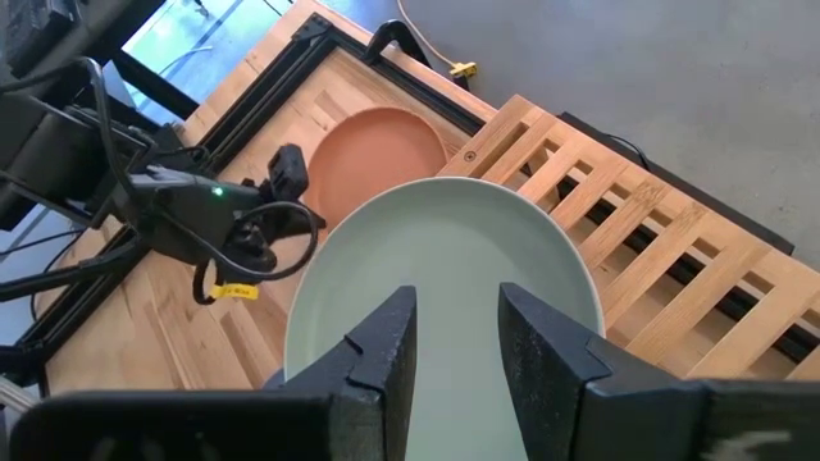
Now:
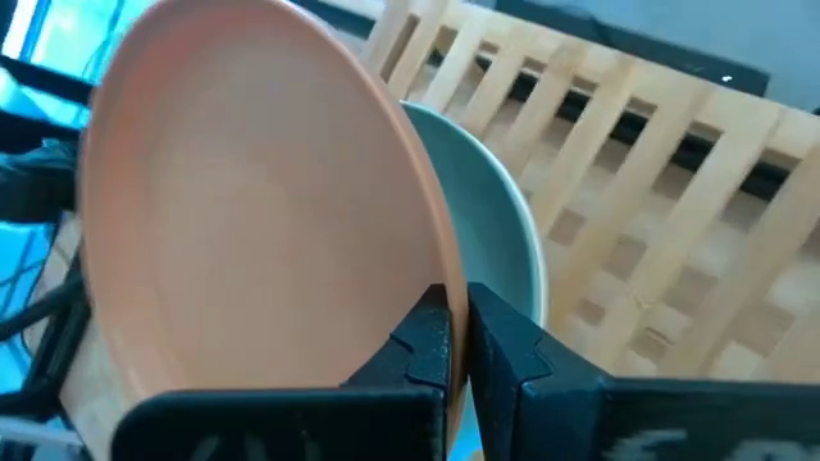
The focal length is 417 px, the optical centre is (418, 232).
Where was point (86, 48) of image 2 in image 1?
[172, 53]
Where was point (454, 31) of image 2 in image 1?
[555, 145]
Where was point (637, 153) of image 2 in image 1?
[697, 283]
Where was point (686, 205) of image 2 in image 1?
[733, 337]
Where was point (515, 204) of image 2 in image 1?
[593, 298]
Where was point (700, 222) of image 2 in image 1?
[744, 355]
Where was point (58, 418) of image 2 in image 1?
[36, 384]
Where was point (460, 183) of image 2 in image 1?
[544, 269]
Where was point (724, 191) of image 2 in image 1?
[769, 334]
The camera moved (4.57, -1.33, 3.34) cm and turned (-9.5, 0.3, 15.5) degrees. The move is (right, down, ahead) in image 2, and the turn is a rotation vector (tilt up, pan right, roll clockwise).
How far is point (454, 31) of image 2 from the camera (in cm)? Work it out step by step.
Same point in image 1: (555, 145)
Lens distortion: small
Without the rotation = (555, 145) rotated by (9.5, -0.3, -15.5) degrees = (521, 35)
Parallax in x = 521 − 454 = 67 px
Pixels from centre = 521 − 418 = 103 px
Depth = (focal length × move right − pixels from centre × move ahead) ÷ parallax = (417 × 4.57 − 103 × 3.34) ÷ 67 = (1905.69 − 344.02) ÷ 67 = 1561.67 ÷ 67 = 23.3 cm
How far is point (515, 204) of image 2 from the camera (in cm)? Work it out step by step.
Same point in image 1: (593, 298)
Lens distortion: small
Without the rotation = (593, 298) rotated by (9.5, -0.3, -15.5) degrees = (592, 181)
Parallax in x = 592 − 515 = 77 px
Pixels from centre = 592 − 418 = 174 px
Depth = (focal length × move right − pixels from centre × move ahead) ÷ parallax = (417 × 4.57 − 174 × 3.34) ÷ 77 = (1905.69 − 581.16) ÷ 77 = 1324.53 ÷ 77 = 17.2 cm
